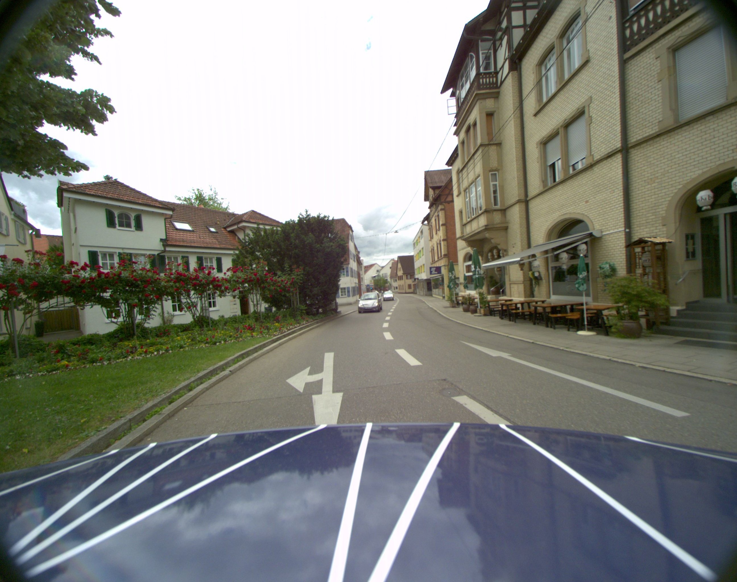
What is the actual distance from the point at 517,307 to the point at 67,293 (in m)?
16.5

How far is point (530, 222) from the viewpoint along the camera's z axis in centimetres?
1184

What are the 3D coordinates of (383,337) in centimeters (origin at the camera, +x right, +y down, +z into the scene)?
(51, 160, 958)

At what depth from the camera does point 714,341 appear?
18.9 ft

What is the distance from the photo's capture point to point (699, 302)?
687cm

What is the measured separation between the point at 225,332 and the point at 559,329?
39.3ft

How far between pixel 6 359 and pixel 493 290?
60.4ft

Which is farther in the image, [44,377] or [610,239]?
[610,239]

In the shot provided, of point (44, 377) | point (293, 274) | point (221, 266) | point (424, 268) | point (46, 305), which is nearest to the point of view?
point (44, 377)

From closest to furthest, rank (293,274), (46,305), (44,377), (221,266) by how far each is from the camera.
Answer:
(44,377) < (46,305) < (293,274) < (221,266)

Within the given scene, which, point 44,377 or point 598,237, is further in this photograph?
point 598,237

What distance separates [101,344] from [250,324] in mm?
4239

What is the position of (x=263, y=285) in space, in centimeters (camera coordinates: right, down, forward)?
(-512, -41, 1247)

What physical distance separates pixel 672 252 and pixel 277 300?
15.5 meters

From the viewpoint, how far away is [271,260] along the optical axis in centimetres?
1448

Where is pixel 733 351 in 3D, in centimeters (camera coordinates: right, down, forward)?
(752, 119, 536)

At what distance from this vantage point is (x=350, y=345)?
840 centimetres

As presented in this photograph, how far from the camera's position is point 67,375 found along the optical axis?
17.5 ft

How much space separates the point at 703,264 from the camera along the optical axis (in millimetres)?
6951

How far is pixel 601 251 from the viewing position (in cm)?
834

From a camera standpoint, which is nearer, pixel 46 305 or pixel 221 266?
pixel 46 305

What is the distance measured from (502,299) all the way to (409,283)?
59.4 metres

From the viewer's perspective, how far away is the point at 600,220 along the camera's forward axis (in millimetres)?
8247
